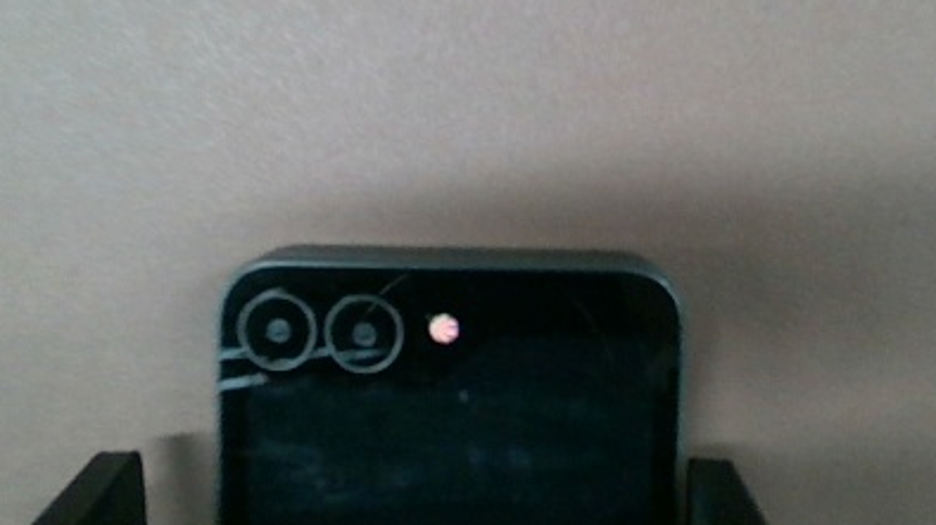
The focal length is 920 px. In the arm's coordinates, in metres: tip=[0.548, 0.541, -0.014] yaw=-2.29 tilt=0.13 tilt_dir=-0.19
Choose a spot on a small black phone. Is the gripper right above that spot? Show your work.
Small black phone: pixel (450, 476)
Going straight down, the gripper lands at: (423, 480)
Offset right in the image ~ 0.007 m
Offset up in the image ~ 0.009 m
Image right, in the arm's axes = (cos(yaw), sin(yaw)) = (cos(-2.29), sin(-2.29)) = (-0.659, -0.752)
Image up, in the arm's axes = (-sin(yaw), cos(yaw)) = (0.752, -0.659)
Move = offset right * image right + offset up * image up = 0.007 * (-0.659, -0.752) + 0.009 * (0.752, -0.659) = (0.002, -0.011) m
New position = tip + move = (0.548, 0.541) + (0.002, -0.011) = (0.550, 0.530) m
Length of the move = sqrt(0.002**2 + (-0.011)**2) = 0.011 m
Lined up (within 0.02 m)? 0.011 < 0.02, so yes
